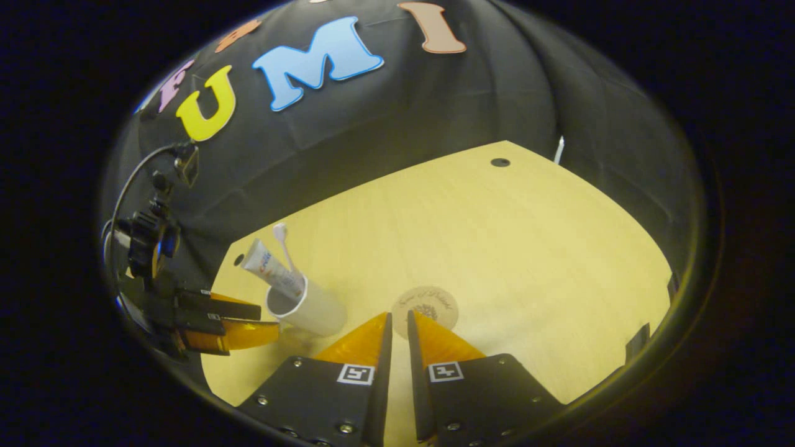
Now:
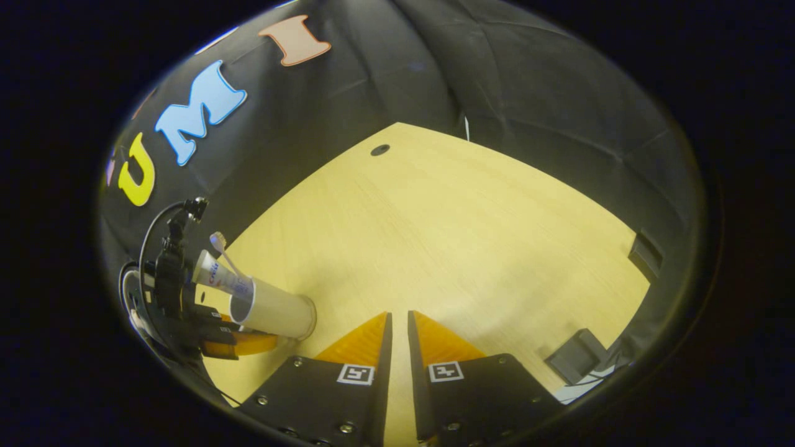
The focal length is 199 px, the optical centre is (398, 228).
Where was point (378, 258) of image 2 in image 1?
[520, 256]
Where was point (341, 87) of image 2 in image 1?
[470, 91]
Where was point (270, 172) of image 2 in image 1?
[378, 148]
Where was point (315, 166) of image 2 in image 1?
[424, 157]
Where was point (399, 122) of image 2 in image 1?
[507, 141]
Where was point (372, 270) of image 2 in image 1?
[515, 266]
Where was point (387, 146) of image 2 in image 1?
[507, 161]
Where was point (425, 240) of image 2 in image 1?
[560, 248]
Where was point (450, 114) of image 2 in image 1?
[551, 146]
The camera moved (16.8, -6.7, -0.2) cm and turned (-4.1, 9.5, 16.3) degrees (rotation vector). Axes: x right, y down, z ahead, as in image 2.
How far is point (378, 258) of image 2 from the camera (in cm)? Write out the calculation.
In image 1: (520, 256)
Lens distortion: too large to triangulate
Depth ≈ 28.2 cm
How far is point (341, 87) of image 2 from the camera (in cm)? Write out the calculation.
In image 1: (470, 91)
Lens distortion: too large to triangulate
Depth ≈ 42.7 cm
